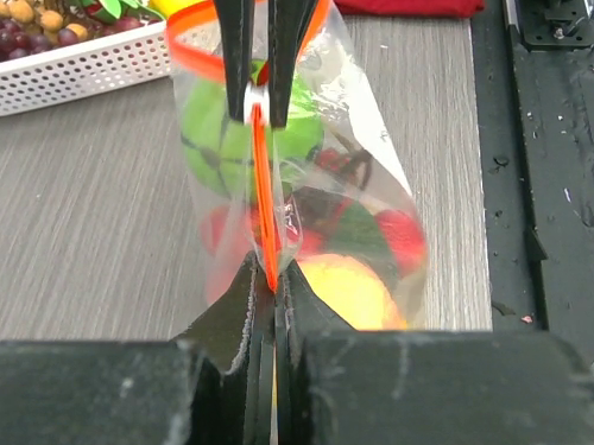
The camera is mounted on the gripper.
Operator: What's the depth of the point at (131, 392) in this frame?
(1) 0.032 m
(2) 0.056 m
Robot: 1
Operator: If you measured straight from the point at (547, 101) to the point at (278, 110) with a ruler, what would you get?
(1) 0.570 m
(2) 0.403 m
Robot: 2
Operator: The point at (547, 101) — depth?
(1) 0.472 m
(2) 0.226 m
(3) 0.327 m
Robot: 1
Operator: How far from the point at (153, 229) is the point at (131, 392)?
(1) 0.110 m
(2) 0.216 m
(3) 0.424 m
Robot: 3
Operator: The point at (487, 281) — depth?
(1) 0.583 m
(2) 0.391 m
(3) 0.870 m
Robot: 2
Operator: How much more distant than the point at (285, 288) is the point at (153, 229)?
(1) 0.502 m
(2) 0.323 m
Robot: 2
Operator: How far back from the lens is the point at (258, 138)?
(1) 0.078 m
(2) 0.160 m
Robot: 2
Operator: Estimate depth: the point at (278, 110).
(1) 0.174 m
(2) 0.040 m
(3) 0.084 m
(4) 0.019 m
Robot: 1
